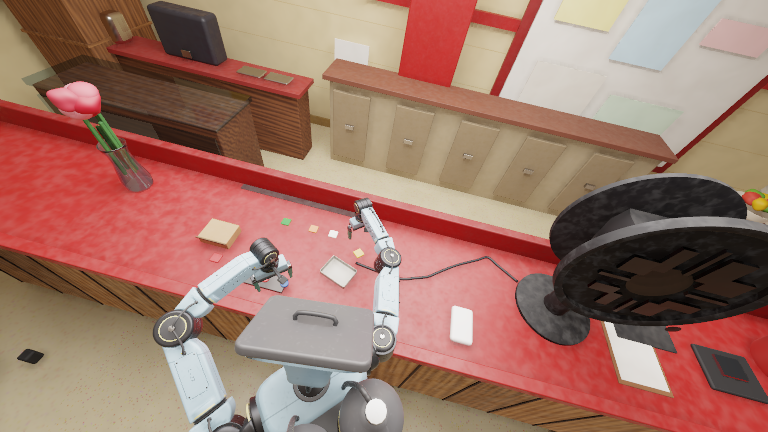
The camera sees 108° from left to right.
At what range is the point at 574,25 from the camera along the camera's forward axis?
2604 millimetres

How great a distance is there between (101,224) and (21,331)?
1428mm

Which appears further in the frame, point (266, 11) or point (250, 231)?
point (266, 11)

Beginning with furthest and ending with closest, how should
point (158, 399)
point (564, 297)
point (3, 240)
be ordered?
1. point (158, 399)
2. point (3, 240)
3. point (564, 297)

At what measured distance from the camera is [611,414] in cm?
122.8

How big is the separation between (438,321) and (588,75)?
300.0cm

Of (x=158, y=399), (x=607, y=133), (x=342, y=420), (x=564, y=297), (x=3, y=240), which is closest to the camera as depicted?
(x=342, y=420)

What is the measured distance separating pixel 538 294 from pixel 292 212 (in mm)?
1493

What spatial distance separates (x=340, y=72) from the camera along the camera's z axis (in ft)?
9.385

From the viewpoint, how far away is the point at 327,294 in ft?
4.685

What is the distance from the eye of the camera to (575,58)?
109.75 inches

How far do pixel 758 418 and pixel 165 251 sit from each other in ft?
9.809

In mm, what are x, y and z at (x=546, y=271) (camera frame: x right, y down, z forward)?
(981, 335, 1705)

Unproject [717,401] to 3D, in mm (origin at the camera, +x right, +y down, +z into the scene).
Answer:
(1595, 887, 1351)

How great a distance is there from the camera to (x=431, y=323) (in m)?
1.405

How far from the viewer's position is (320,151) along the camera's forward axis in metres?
3.735

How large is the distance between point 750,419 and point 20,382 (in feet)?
13.493

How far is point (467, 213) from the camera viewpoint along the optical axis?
337.1 cm

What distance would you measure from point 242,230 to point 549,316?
1.731m

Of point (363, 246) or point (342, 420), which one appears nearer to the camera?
point (342, 420)

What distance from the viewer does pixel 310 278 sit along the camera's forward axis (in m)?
1.471

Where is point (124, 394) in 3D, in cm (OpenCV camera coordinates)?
(-171.9, 118.2, 187.1)
